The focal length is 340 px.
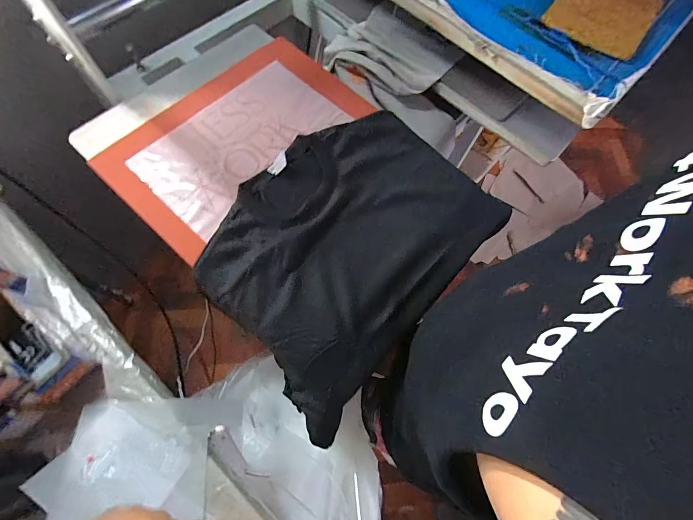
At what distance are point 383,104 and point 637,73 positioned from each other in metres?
0.406

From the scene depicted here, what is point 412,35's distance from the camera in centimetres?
69.3

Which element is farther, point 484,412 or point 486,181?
point 486,181

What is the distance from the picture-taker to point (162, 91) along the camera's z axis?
0.622 m

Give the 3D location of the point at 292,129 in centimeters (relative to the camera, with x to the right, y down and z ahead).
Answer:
(-9.1, -22.2, 57.7)

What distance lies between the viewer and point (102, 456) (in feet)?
1.611

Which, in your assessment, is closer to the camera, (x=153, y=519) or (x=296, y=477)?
(x=153, y=519)

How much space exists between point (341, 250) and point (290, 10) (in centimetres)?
81.0

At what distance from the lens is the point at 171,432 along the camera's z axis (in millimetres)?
522

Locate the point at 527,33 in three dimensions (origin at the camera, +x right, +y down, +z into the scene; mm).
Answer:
(278, -347, 521)

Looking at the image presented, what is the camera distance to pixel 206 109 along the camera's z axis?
0.581 meters

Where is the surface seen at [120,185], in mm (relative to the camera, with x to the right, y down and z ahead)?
(-338, -112, 508)

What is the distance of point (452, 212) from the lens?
54.9 centimetres

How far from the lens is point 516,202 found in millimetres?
1744

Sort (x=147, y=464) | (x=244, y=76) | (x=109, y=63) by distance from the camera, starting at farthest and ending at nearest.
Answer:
1. (x=109, y=63)
2. (x=244, y=76)
3. (x=147, y=464)

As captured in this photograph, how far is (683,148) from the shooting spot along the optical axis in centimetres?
143.0

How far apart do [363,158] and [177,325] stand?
1105mm

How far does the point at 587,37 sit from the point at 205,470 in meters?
0.878

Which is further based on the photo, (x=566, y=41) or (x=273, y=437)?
(x=273, y=437)

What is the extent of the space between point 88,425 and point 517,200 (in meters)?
1.852

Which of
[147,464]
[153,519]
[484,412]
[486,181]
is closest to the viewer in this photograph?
[484,412]

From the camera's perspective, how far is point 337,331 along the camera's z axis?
46.1 centimetres

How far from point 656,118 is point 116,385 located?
6.578 ft
